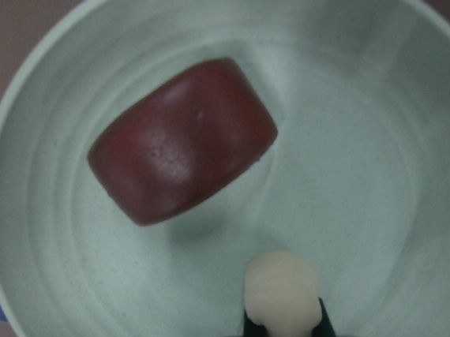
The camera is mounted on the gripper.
Does the width of the dark reddish-brown bun at (181, 151) exceed 60mm?
[A] Yes
[B] No
Answer: B
Can you estimate how long the dark reddish-brown bun at (181, 151) is?
[A] 15mm
[B] 8mm
[C] 30mm
[D] 58mm
Answer: D
distance from camera to the cream-white bun at (279, 288)?
[A] 71mm
[B] 36mm
[C] 140mm
[D] 277mm
Answer: C
Now determine: the pale green plate at (395, 182) or the dark reddish-brown bun at (181, 151), which is farther from the camera?
[A] the pale green plate
[B] the dark reddish-brown bun
Answer: A
